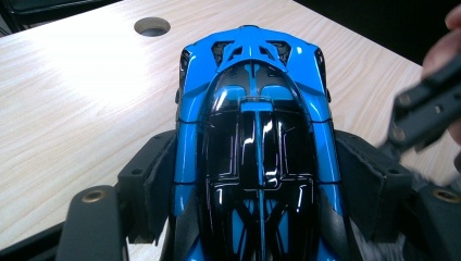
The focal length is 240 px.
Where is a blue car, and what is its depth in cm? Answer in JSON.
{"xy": [258, 211], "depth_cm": 7.6}
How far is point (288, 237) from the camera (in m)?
0.07
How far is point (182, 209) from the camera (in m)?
0.08
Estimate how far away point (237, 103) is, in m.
0.09
